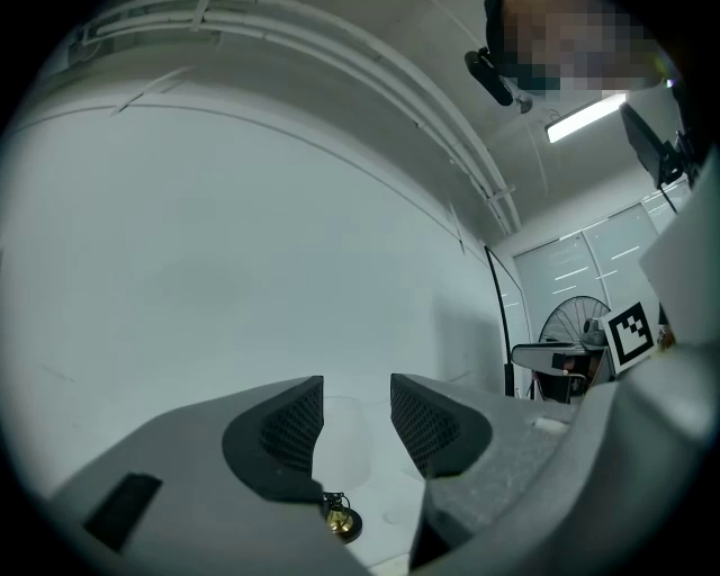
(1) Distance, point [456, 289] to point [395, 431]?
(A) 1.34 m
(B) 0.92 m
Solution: (B)
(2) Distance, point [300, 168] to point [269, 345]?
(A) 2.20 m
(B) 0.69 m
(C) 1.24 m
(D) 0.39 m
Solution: (B)
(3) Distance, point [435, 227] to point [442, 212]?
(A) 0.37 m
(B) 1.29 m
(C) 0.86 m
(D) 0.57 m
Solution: (D)
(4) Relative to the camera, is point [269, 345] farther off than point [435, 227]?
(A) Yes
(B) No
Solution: (B)
